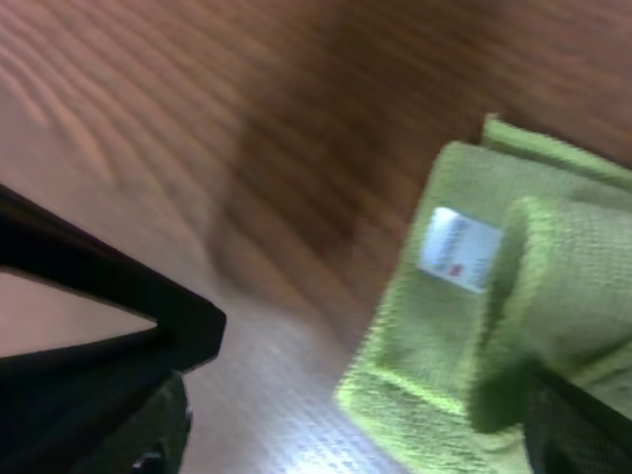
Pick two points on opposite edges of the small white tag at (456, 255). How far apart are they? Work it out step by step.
Real size ~ 2.0 cm
Edge pixels: (447, 279), (472, 220)
Size in the image = sqrt((472 - 447)**2 + (279 - 220)**2) = 64 px
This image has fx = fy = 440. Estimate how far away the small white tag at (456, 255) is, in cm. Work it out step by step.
Distance from the camera = focal length * real size / size in the image = 440 * 2.0 / 64 = 13.8 cm
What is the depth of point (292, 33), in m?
0.184
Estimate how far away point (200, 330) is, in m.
0.122
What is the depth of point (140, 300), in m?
0.105
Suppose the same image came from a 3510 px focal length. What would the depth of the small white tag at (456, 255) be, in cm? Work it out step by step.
Distance from the camera = focal length * real size / size in the image = 3510 * 2.0 / 64 = 109.7 cm
